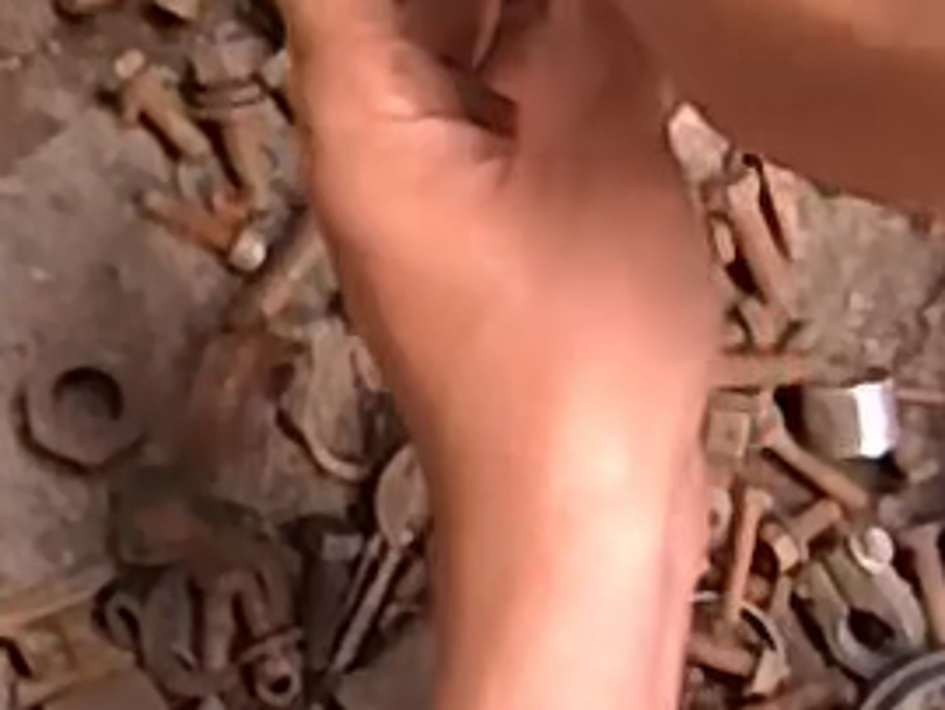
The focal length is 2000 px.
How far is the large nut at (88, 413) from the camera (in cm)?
51.1
